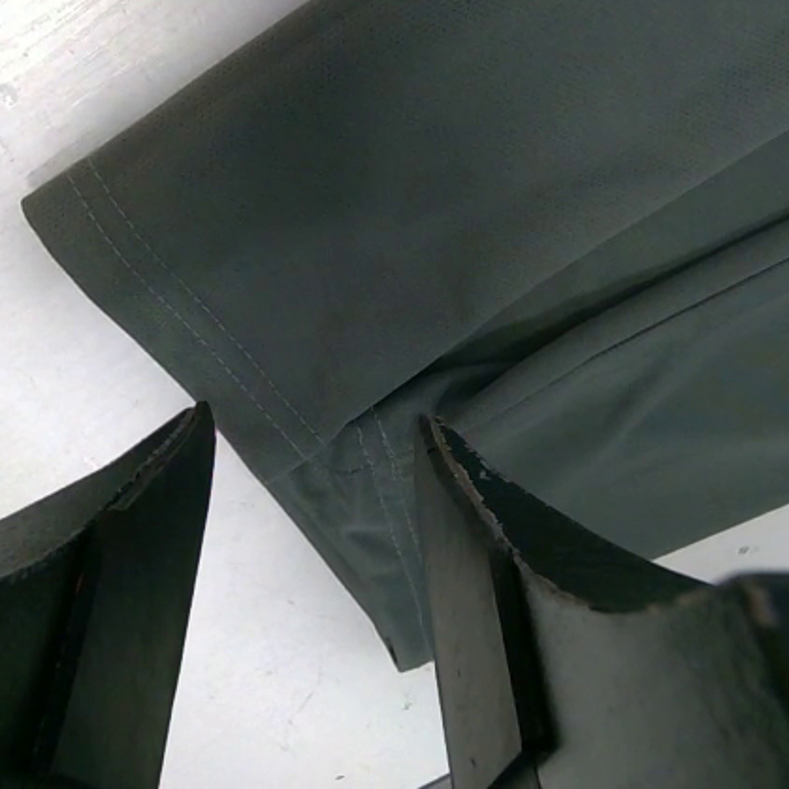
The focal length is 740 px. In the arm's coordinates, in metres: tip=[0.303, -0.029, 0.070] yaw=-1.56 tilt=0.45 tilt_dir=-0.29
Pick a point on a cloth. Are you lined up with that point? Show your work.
Cloth: at (577, 185)
Spot straight below the gripper: (294, 326)
Offset right in the image: about 0.075 m
Offset up in the image: about 0.034 m
Image right, in the arm's axes = (cos(yaw), sin(yaw)) = (cos(-1.56), sin(-1.56)) = (0.011, -1.000)
Image up, in the arm's axes = (-sin(yaw), cos(yaw)) = (1.000, 0.011)
Move = offset right * image right + offset up * image up = 0.075 * (0.011, -1.000) + 0.034 * (1.000, 0.011) = (0.035, -0.075) m
Goal = tip + move = (0.303, -0.029) + (0.035, -0.075) = (0.338, -0.104) m
Distance to move = sqrt(0.035^2 + (-0.075)^2) = 0.083 m
Lined up (within 0.02 m)? 0.083 >= 0.02, so no
